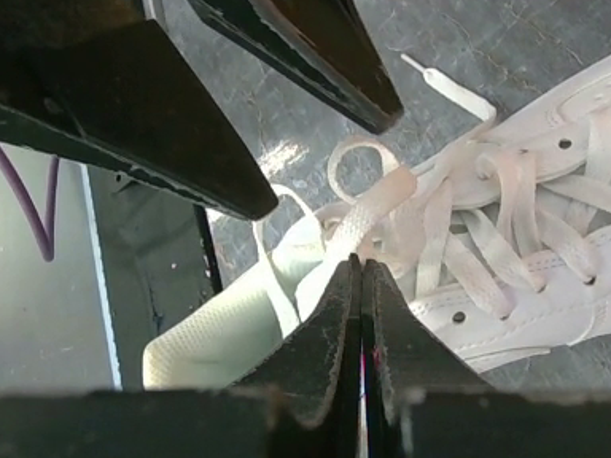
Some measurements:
(1) I need to know if the spot at column 422, row 40 is closer than 610 mm to the camera.
Solution: yes
(2) Between the spot at column 511, row 260 and the spot at column 521, row 42, how much farther out is the latter?
Solution: by 101 mm
(3) The spot at column 586, row 180 — depth?
Solution: Depth: 172 mm.
(4) Distance from the spot at column 435, row 121 to the spot at column 511, row 260?
Solution: About 145 mm.
(5) closer one? the spot at column 435, row 121 / the spot at column 465, row 158
Solution: That's the spot at column 465, row 158.
(6) Distance of the spot at column 269, row 344 from the lens?
Solution: Maybe 284 mm.
